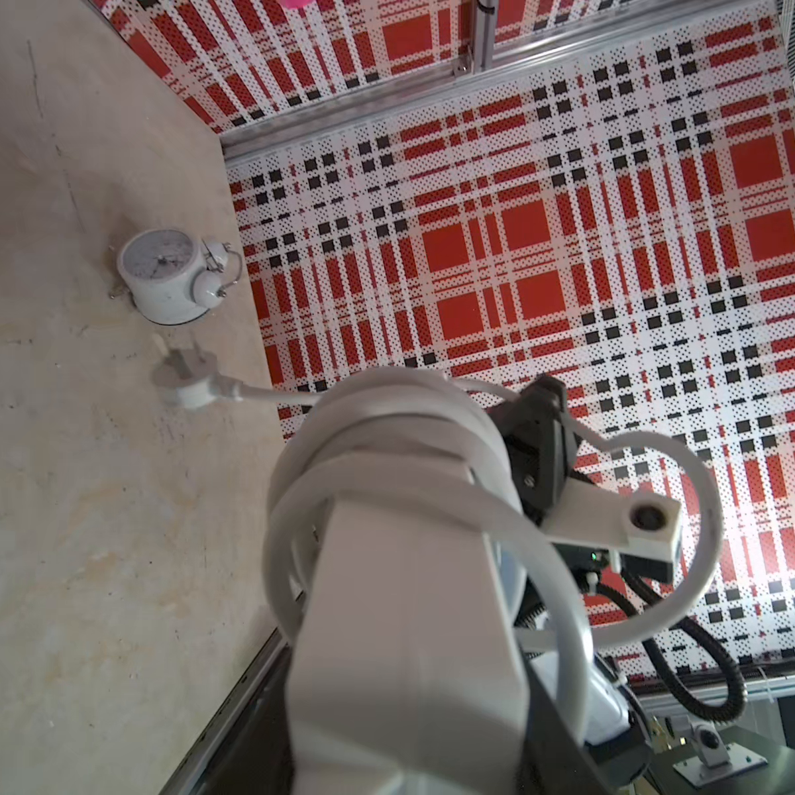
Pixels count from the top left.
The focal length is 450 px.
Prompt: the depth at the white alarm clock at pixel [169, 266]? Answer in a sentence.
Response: In this image, the depth of the white alarm clock at pixel [169, 266] is roughly 422 millimeters.

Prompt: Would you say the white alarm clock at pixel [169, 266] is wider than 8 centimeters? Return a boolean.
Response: true

